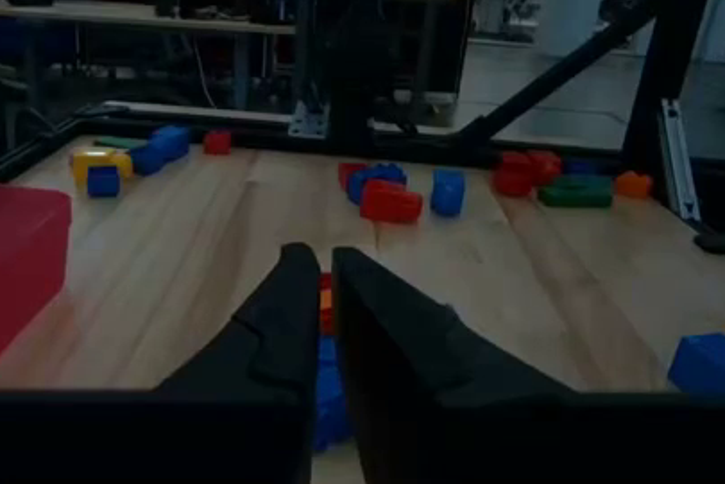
Input: On which side of the blue block seen at (x=716, y=368) do the gripper's jaws appear in the photo, left or right?
A: right
B: left
Output: B
Input: Is advancing the gripper 0.1 metres enough to take its fingertips past the blue block seen at (x=716, y=368)?
A: No
B: Yes
Output: A
